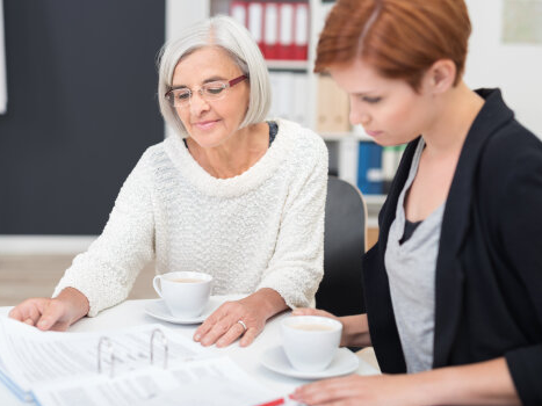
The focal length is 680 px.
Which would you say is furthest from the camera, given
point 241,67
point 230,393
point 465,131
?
point 241,67

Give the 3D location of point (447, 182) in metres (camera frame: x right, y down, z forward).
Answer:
(0.27, -0.03, 1.04)

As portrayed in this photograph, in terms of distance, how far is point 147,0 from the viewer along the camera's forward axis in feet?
14.7

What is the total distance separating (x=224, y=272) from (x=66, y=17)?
335 centimetres

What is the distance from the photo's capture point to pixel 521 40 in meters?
4.66

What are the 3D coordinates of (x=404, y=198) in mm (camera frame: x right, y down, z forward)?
(223, -7, 1148)

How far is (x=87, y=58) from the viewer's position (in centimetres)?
450

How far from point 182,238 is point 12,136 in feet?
10.8

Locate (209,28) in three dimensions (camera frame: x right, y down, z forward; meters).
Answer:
(-0.13, -0.38, 1.49)

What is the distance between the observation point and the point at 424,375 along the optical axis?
2.83ft

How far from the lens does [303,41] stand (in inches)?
159

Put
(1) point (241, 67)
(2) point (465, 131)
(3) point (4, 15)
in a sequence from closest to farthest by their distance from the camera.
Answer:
(2) point (465, 131) → (1) point (241, 67) → (3) point (4, 15)

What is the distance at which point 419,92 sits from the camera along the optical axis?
0.91 meters

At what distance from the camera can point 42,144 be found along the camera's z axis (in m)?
4.54

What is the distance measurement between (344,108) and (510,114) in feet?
10.5

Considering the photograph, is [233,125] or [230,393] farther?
[233,125]

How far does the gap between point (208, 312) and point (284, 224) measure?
16.3 inches

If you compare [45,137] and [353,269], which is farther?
[45,137]

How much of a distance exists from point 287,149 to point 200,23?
0.36 metres

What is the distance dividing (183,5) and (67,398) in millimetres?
3982

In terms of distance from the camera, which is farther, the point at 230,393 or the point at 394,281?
the point at 394,281

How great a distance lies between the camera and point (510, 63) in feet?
15.3

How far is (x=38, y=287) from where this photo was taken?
3.75 meters
